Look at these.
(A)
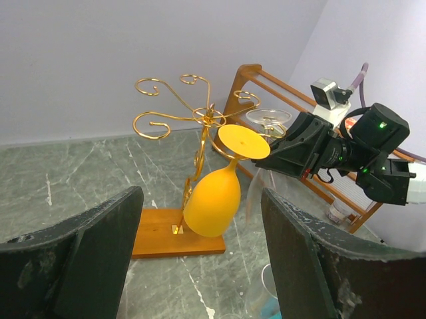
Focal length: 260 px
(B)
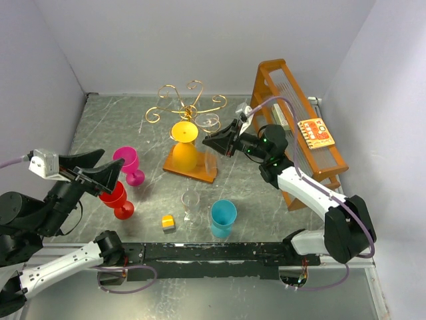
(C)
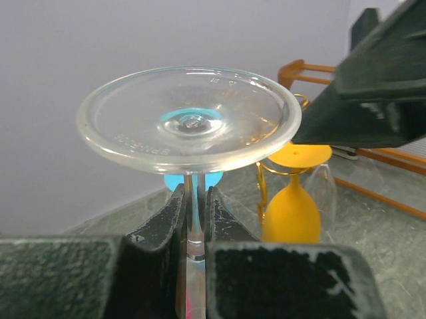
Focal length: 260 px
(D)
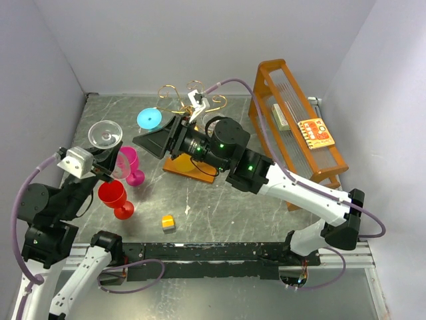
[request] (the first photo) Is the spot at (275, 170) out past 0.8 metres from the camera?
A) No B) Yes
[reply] A) No
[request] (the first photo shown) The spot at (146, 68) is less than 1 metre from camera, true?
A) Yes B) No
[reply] A) Yes
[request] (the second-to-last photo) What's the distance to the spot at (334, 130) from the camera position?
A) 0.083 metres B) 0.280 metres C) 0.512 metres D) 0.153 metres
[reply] D) 0.153 metres
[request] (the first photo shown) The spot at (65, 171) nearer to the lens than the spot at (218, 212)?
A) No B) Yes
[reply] A) No
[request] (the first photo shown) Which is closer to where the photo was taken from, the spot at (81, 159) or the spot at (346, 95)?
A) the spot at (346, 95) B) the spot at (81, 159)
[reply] A) the spot at (346, 95)
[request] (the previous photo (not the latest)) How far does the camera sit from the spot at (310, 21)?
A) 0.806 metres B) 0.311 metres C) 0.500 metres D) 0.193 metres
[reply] A) 0.806 metres
